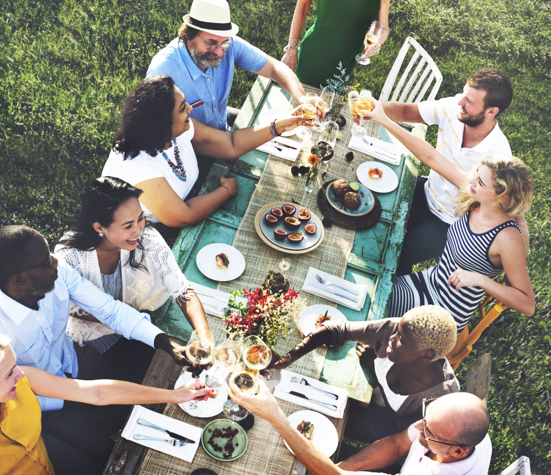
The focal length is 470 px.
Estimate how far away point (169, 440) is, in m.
2.309
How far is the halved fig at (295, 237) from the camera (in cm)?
319.9
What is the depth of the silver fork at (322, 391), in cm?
264.5
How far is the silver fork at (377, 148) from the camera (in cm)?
402.0
